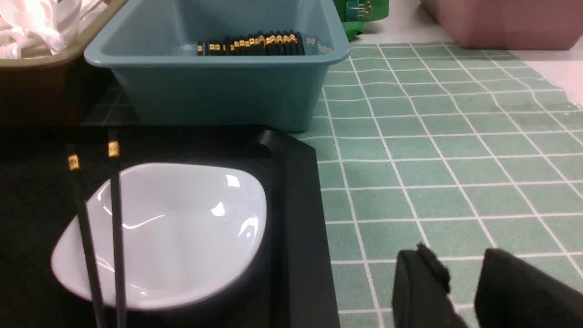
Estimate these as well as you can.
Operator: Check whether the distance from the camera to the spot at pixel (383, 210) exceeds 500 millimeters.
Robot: No
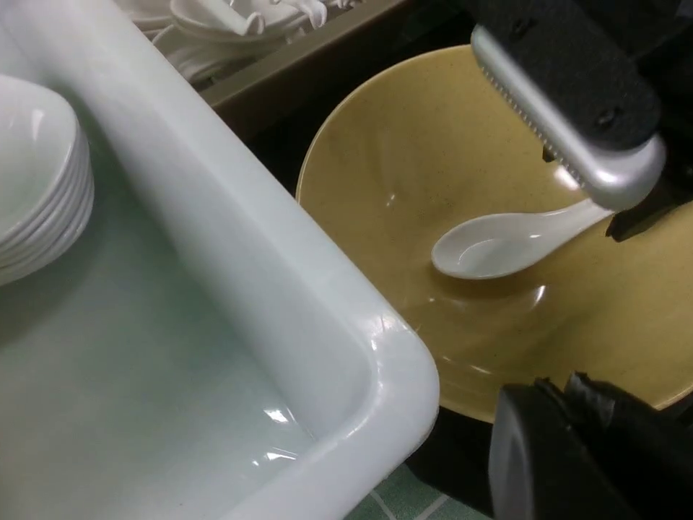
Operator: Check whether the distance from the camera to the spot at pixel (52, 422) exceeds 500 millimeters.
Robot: No
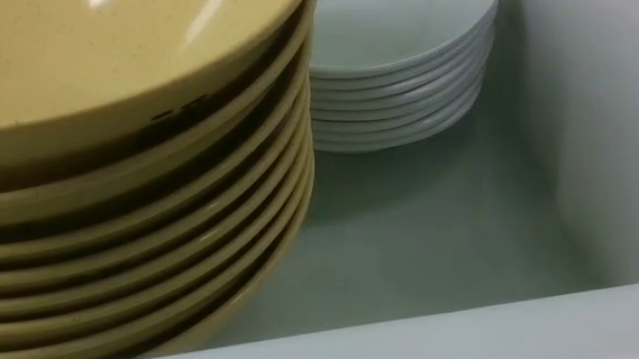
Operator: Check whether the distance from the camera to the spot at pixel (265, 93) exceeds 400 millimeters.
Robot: No
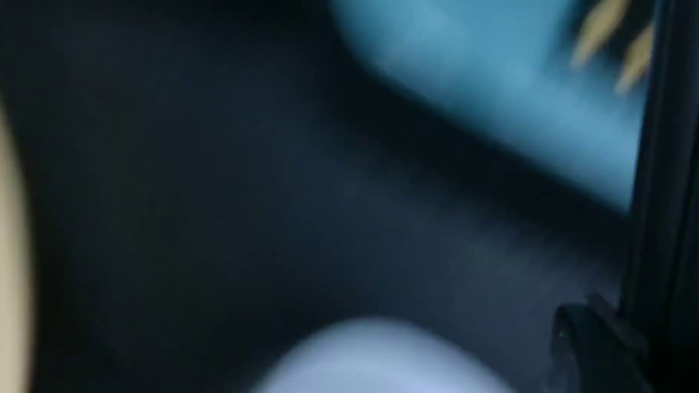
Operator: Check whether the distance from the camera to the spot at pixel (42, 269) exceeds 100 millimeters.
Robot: Yes
